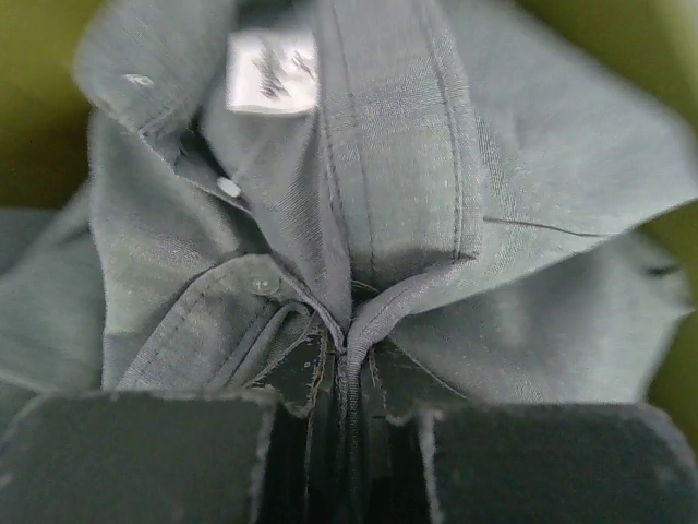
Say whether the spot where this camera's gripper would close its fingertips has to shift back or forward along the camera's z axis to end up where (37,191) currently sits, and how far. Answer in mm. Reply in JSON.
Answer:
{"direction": "forward", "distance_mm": 42}

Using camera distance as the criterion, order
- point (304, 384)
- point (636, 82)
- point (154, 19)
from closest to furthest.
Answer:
point (304, 384)
point (154, 19)
point (636, 82)

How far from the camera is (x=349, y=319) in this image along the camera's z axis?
113mm

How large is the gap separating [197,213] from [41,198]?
105 millimetres

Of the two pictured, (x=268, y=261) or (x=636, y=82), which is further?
(x=636, y=82)

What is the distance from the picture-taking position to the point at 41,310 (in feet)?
0.522

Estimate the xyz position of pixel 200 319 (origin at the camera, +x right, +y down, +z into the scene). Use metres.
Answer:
(-0.048, 0.018, 0.133)

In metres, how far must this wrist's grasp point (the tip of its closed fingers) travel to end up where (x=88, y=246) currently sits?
0.103

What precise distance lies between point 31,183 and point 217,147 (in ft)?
0.384

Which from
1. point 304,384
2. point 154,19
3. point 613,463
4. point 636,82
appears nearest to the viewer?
point 613,463

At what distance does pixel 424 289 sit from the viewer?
0.356 feet

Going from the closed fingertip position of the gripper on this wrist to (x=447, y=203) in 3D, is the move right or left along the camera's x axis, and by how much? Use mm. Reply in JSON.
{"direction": "right", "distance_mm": 26}

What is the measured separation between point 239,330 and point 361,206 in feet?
0.188

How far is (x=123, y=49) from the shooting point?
12.8 centimetres

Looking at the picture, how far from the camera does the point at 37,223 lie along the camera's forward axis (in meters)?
0.175

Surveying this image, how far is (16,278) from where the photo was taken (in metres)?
0.157

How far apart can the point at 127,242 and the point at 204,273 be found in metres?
0.026

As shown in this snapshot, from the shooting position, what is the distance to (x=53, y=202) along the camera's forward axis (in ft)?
0.650

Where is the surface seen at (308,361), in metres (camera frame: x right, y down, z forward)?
(-0.010, 0.022, 0.092)

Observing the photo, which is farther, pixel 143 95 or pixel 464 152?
pixel 143 95

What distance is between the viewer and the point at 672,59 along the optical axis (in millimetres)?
144

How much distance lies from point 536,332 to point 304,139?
0.354 ft

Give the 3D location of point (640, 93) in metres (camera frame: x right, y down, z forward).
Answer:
(0.105, -0.062, 0.154)

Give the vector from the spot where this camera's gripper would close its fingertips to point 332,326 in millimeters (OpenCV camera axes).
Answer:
(-3, 0, -40)

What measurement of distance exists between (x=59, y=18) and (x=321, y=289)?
154 millimetres

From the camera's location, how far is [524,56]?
0.453ft

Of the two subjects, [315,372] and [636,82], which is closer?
[315,372]
